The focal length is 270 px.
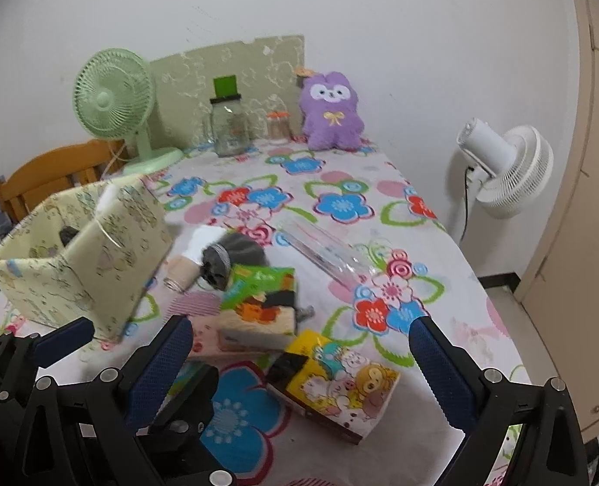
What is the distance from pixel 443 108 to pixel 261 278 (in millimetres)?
744

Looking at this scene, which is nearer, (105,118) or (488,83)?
(105,118)

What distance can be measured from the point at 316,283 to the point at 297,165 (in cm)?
30.7

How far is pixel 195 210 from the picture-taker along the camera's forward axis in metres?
0.375

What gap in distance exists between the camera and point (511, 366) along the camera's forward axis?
0.148 meters

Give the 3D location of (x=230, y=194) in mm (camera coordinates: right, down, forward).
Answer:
(-109, -76, 409)

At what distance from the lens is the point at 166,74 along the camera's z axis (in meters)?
0.562

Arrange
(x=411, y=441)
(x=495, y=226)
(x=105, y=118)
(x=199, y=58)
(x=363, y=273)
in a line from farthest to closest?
(x=495, y=226), (x=199, y=58), (x=105, y=118), (x=363, y=273), (x=411, y=441)

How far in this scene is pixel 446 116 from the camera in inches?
25.21

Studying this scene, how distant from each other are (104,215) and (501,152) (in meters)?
0.779

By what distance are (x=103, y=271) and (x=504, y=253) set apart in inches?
53.37

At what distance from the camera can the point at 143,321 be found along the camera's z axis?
215 millimetres

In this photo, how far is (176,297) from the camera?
9.39 inches

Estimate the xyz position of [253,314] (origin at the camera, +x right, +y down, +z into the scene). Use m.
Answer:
(-0.033, 0.051, 0.184)

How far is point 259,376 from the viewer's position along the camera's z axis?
0.173 meters

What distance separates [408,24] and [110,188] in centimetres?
76.4

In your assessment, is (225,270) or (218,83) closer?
(225,270)

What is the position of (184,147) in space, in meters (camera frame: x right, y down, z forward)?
(-0.335, -0.279, 0.696)

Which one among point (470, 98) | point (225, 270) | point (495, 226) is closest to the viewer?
point (225, 270)

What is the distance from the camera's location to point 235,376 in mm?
172

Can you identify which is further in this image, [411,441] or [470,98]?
[470,98]

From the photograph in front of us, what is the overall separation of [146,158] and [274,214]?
46.4 cm

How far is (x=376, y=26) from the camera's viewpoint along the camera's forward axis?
0.501 meters
